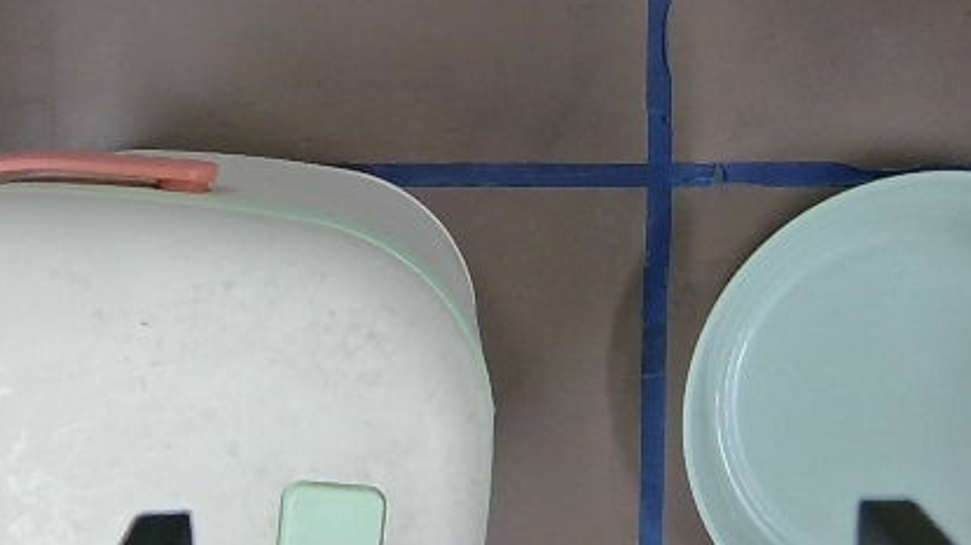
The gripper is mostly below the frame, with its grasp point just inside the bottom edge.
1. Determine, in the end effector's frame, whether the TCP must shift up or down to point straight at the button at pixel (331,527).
It's down.
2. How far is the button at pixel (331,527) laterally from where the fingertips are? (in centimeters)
Maybe 3.9 cm left.
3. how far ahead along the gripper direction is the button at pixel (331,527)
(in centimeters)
It's 10.6 cm.
